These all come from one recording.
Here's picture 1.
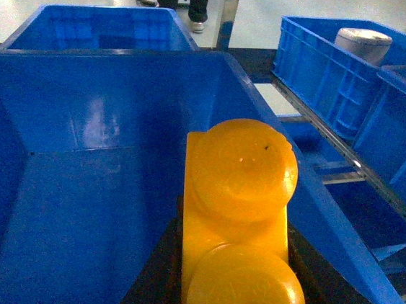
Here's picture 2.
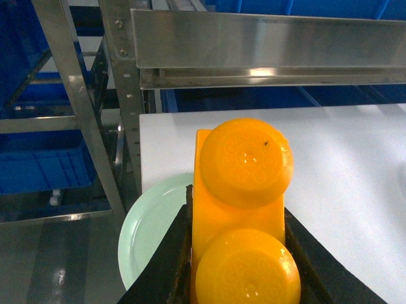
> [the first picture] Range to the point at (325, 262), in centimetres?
7 centimeters
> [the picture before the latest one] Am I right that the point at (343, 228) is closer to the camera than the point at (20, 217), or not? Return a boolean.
true
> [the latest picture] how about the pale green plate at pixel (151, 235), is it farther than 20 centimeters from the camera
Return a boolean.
true
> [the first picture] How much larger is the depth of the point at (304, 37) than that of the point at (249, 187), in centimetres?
69 centimeters
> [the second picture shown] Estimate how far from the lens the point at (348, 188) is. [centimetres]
40 centimeters
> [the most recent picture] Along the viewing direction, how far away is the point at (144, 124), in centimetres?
43 centimeters
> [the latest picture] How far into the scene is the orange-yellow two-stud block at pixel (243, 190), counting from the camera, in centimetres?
7 centimeters
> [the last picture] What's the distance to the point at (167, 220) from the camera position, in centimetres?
32 centimeters
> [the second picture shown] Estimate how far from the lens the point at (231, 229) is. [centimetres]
8 centimeters
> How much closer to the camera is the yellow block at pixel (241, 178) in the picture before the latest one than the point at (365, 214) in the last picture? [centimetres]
30 centimeters
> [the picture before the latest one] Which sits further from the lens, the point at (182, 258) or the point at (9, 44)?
the point at (9, 44)
